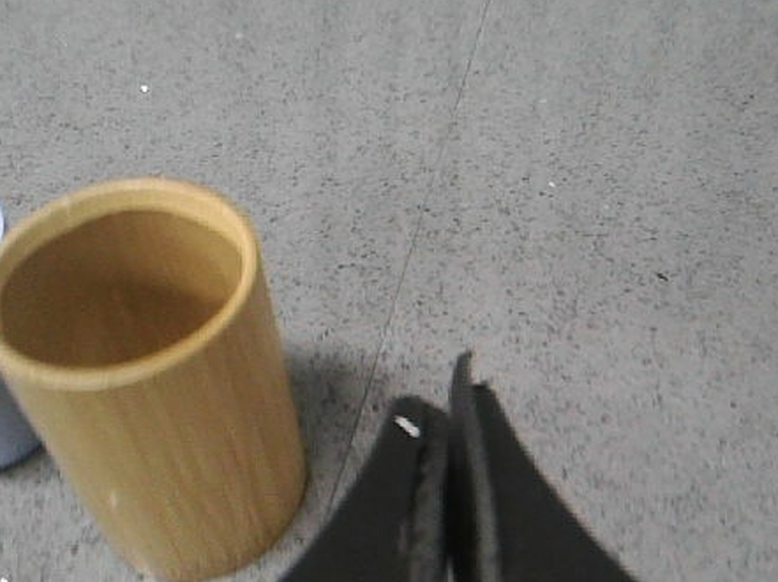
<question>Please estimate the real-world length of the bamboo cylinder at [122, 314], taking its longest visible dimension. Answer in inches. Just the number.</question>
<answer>5.7</answer>
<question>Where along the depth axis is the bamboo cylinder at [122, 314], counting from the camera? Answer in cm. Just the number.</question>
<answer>31.1</answer>
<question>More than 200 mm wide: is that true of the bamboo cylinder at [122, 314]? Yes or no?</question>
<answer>no</answer>
